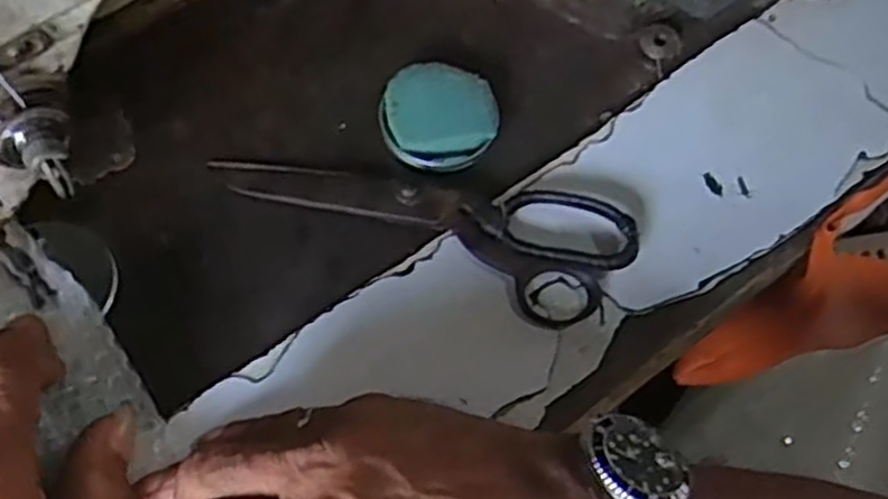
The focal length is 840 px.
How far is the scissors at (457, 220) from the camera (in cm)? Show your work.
Opposite edges: (210, 169), (636, 254)
Actual span parallel to the image plane ≈ 19.7 cm
Span in pixels = √((636 - 210)² + (254 - 169)²) = 434 px
Distance from the camera = focal length · actual span / span in pixels = 840 · 19.7 / 434 = 38.1 cm
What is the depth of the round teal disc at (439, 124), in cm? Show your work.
Opposite edges: (378, 117), (500, 117)
Actual span parallel to the image plane ≈ 5.8 cm
Span in pixels = 500 - 378 = 122 px
Distance from the camera = focal length · actual span / span in pixels = 840 · 5.8 / 122 = 39.9 cm
